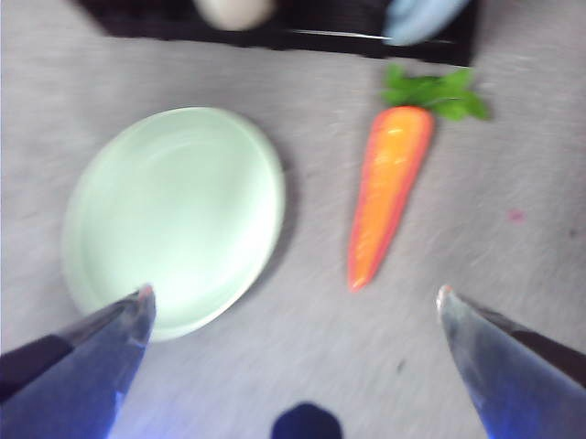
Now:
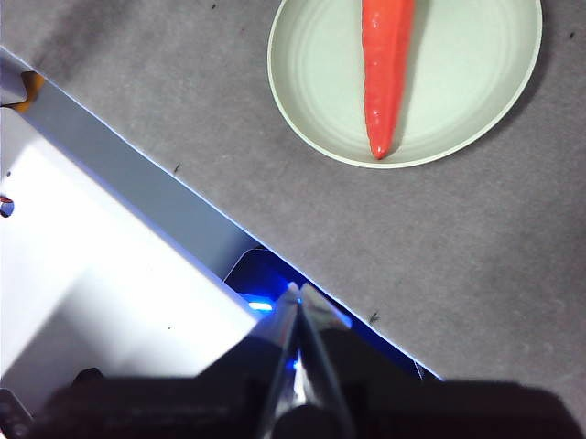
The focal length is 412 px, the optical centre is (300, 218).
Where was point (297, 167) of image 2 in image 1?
hidden
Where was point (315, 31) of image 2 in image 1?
[114, 218]
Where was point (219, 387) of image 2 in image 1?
on the gripper
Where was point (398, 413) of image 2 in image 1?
on the gripper
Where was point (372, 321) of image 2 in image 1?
out of view
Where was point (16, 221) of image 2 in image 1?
out of view
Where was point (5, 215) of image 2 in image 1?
out of view
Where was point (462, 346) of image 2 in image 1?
out of view
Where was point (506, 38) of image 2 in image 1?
[262, 190]
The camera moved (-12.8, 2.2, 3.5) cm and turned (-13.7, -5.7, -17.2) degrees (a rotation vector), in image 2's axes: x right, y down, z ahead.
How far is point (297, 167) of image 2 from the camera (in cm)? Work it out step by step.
Same point in image 1: hidden, so can't triangulate
Depth ≈ 34.4 cm
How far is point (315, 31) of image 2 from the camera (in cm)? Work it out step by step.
Same point in image 1: (114, 218)
Lens distortion: small
Corrected for the turn = (114, 218) rotated by (13.7, 5.7, 17.2) degrees = (177, 71)
Parallax in x = 177 − 315 = -138 px
Pixels from centre = 177 − 300 = -123 px
Depth = (focal length × move right − pixels from centre × move ahead) / parallax = (412 × (-12.8) − (-123) × 3.5) / (-138) = (-5273.6 − (-430.5)) / (-138) = -4843.1 / (-138) = 35.1 cm
